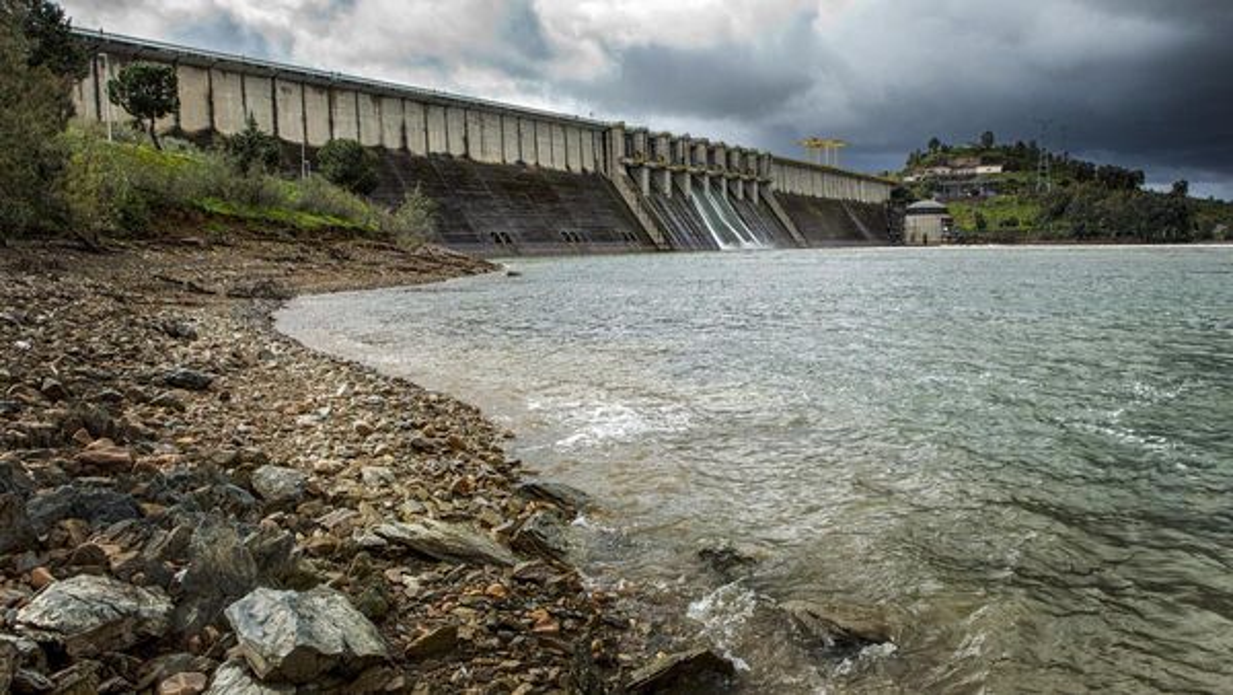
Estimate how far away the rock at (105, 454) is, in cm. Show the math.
Opposite edges: (78, 452), (135, 462)
Physical size ≈ 39.8 cm
Size in the image = √((135 - 78)² + (462 - 452)²) = 58 px
Focal length ≈ 810 px
Distance = focal length · physical size / size in the image = 810 · 39.8 / 58 = 555.8 cm
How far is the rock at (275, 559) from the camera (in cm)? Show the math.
Opposite edges: (269, 530), (269, 583)
Physical size ≈ 28.9 cm
Size in the image = 583 - 530 = 53 px
Distance = focal length · physical size / size in the image = 810 · 28.9 / 53 = 441.7 cm
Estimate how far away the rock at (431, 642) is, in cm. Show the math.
Opposite edges: (404, 653), (458, 635)
Physical size ≈ 30.0 cm
Size in the image = √((458 - 404)² + (653 - 635)²) = 57 px
Distance = focal length · physical size / size in the image = 810 · 30.0 / 57 = 426.3 cm
